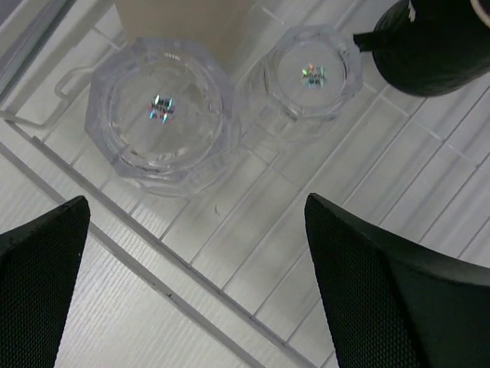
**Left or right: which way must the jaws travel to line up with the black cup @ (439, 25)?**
Right.

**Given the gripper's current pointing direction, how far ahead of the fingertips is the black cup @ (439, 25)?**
8.9cm.

